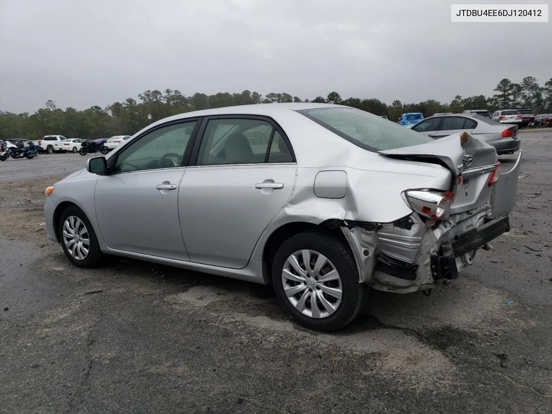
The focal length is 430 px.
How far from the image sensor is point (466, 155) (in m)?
2.94

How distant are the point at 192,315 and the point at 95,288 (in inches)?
51.1

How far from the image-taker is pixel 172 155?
3965mm

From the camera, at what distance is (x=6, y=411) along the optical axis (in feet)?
7.84

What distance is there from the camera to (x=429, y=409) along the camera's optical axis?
224 centimetres

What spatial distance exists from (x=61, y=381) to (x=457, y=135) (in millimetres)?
3206

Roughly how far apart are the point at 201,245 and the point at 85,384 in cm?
139

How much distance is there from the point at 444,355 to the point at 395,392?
1.82 feet

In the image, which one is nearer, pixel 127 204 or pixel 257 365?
pixel 257 365

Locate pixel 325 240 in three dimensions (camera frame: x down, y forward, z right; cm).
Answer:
(23, 293, 34)

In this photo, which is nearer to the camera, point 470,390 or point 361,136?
point 470,390

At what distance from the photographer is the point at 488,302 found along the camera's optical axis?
348 cm

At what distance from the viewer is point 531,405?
2.23 meters

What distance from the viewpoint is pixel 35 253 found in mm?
5477

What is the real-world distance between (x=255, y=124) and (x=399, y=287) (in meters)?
1.72

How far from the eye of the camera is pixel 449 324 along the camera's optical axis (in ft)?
10.4

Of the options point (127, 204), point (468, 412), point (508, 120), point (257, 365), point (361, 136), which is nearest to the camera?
point (468, 412)

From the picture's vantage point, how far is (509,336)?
2.93 m

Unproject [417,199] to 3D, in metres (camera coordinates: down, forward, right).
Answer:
(-0.05, 2.62, 0.87)

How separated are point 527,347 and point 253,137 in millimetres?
2457

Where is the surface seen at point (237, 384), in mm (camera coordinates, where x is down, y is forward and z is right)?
(1056, 2547, -230)

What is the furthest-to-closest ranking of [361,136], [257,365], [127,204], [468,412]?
1. [127,204]
2. [361,136]
3. [257,365]
4. [468,412]

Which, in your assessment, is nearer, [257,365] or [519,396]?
[519,396]
